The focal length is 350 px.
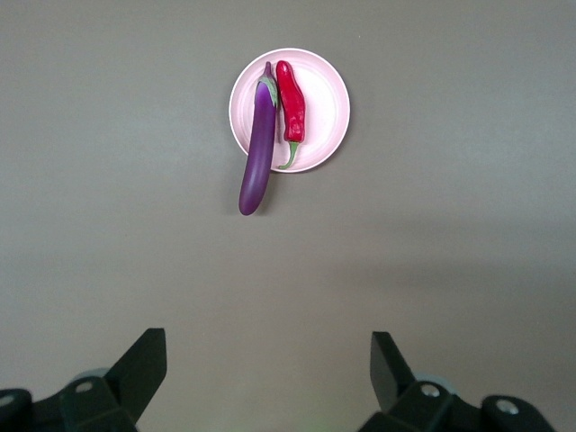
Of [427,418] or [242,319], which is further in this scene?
[242,319]

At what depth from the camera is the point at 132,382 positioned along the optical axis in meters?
0.120

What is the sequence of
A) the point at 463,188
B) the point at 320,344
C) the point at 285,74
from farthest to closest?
the point at 320,344 → the point at 463,188 → the point at 285,74

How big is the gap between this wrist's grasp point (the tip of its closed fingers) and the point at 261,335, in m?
0.513

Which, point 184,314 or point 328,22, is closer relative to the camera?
point 328,22

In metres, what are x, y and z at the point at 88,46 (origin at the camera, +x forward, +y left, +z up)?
(0.600, 0.351, 0.301)

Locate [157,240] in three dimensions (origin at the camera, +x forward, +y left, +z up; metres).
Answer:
(0.639, 0.244, -0.038)

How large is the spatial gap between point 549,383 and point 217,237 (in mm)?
659

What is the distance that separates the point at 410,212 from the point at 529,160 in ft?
0.702

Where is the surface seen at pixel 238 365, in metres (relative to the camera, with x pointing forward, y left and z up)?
(0.662, 0.101, -0.278)

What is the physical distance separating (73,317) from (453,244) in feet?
2.368

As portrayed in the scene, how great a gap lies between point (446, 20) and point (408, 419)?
64.5 centimetres

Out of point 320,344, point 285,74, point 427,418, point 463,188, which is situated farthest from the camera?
point 320,344

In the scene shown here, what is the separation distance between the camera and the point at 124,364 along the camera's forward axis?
0.119 metres

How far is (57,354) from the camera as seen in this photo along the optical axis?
0.681 meters

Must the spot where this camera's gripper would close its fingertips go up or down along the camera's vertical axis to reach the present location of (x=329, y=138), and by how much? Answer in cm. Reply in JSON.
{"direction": "up", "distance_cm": 19.9}

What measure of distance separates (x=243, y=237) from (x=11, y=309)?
482 millimetres

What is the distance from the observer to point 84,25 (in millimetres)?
596

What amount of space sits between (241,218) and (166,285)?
19.4cm

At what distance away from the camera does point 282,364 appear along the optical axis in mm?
657

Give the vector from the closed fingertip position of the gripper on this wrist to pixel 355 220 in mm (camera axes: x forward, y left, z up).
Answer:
(449, -125, 60)

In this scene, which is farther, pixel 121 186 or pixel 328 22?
pixel 121 186

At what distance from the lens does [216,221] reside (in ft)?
2.060

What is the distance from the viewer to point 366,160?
599 mm

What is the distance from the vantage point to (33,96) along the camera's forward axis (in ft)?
2.021

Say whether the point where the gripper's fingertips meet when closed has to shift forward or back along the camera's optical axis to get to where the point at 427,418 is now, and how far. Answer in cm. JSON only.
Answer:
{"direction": "back", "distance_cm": 7.3}

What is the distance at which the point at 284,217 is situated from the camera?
62.0 cm
